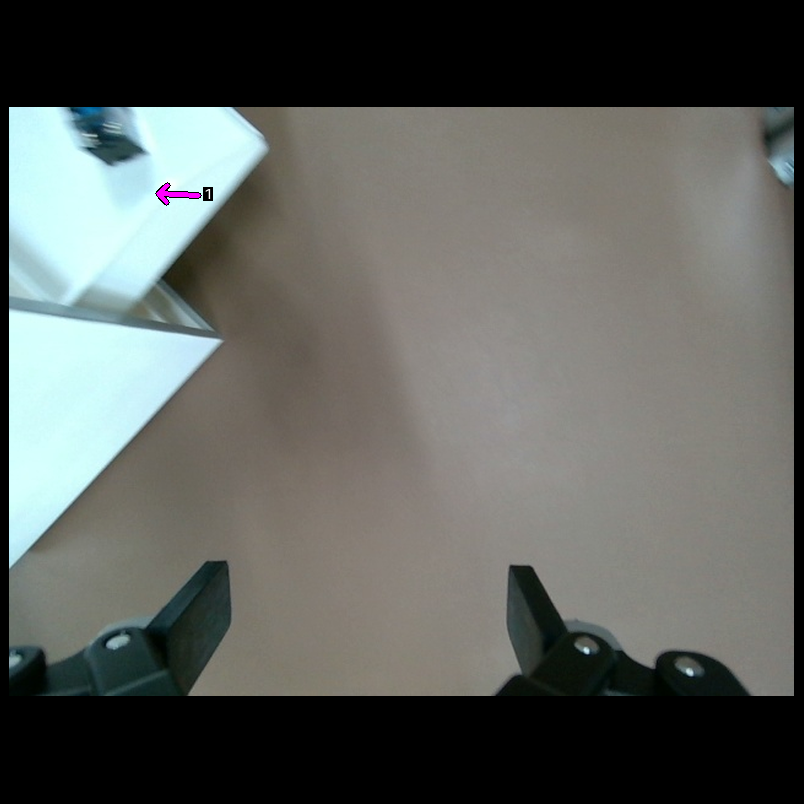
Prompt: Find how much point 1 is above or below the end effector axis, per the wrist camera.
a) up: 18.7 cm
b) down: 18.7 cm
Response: a

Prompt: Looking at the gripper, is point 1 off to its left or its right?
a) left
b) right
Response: a

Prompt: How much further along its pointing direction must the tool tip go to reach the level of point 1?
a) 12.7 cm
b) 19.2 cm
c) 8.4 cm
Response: b

